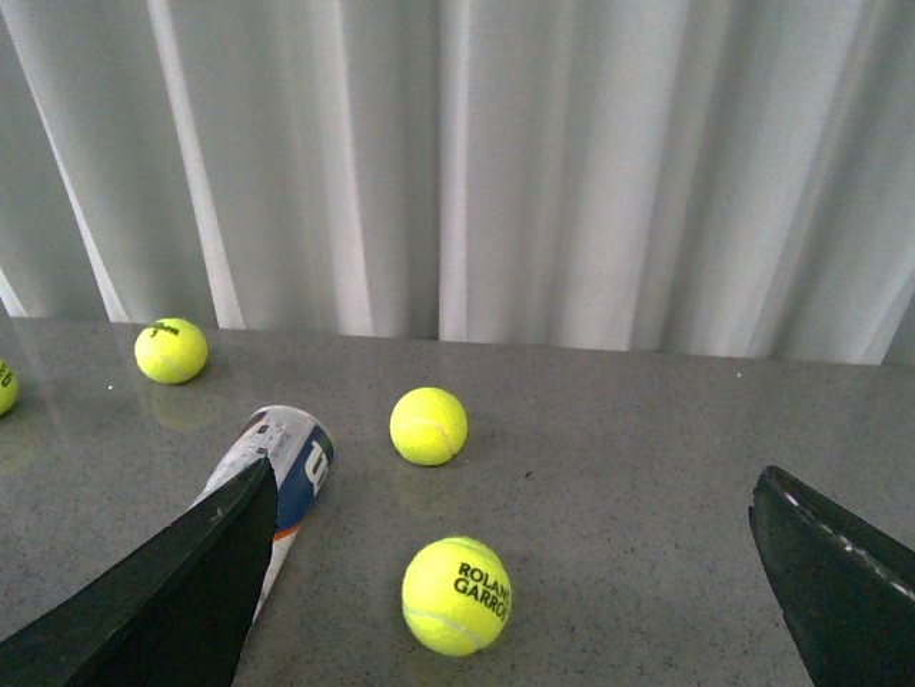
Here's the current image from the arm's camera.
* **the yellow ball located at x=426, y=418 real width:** 65 mm
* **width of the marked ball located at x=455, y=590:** 66 mm
